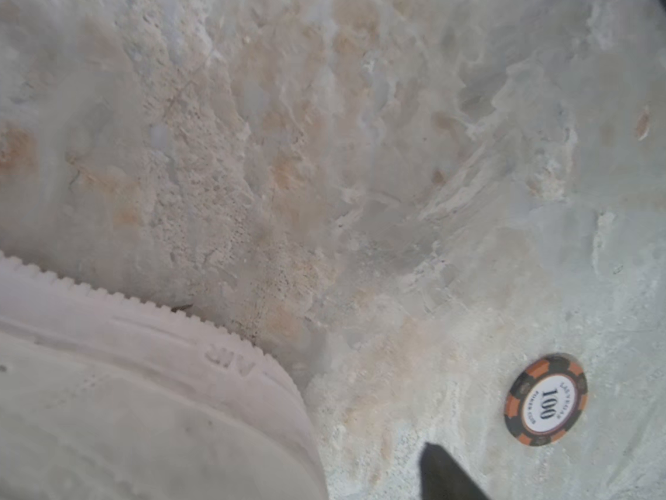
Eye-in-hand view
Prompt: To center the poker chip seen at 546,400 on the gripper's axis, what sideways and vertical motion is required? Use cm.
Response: right: 11.8 centimeters and down: 5.2 centimeters

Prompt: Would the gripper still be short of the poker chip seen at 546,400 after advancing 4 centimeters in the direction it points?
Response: yep

